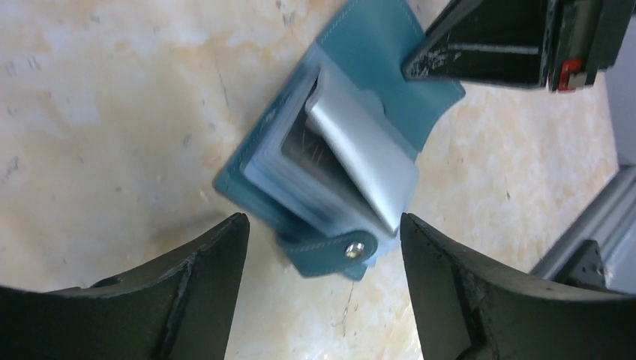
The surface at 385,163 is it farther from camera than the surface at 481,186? nope
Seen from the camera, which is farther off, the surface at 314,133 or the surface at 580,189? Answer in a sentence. Of the two, the surface at 314,133 and the surface at 580,189, the farther is the surface at 580,189.
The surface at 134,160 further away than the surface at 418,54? nope
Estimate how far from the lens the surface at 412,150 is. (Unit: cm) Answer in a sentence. In camera coordinates, the surface at 412,150 has a depth of 22.5 centimeters.
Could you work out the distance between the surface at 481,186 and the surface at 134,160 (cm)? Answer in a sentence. The distance of the surface at 481,186 from the surface at 134,160 is about 25.5 centimeters.
